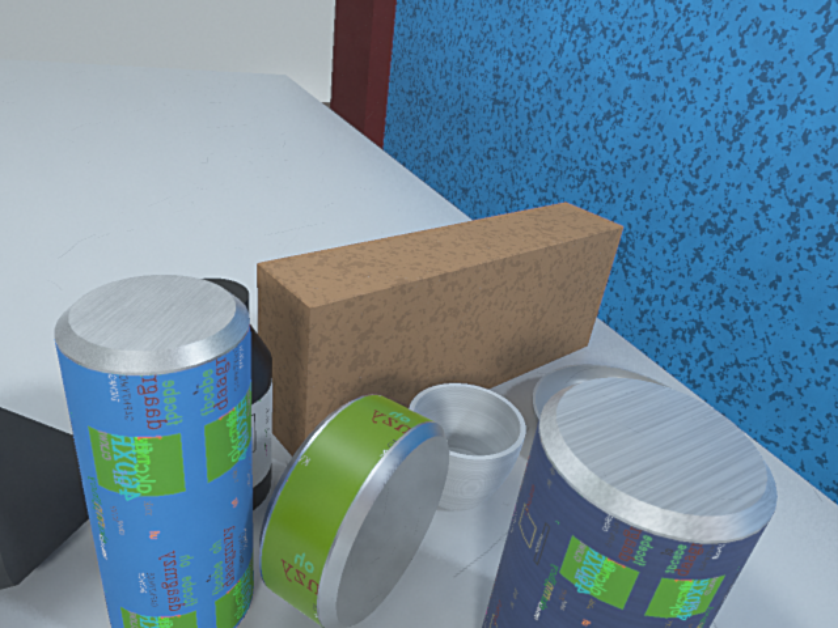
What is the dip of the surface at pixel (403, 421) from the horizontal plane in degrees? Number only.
15
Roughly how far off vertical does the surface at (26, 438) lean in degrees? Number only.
55
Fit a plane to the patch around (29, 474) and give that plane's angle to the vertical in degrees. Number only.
41
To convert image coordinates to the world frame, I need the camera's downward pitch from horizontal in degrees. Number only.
29
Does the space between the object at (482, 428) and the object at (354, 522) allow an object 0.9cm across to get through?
No.
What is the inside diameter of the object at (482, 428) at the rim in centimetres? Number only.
5.2
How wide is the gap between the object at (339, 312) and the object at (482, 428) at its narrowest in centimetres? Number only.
2.1
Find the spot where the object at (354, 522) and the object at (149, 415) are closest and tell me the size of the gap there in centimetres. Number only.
0.5
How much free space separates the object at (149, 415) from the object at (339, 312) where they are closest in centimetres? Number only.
5.8
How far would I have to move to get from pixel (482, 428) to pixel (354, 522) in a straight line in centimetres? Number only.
13.7
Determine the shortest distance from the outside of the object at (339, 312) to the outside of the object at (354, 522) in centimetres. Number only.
3.8
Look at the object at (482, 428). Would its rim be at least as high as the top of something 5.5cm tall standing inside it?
No.
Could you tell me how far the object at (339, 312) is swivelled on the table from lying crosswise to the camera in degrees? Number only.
40
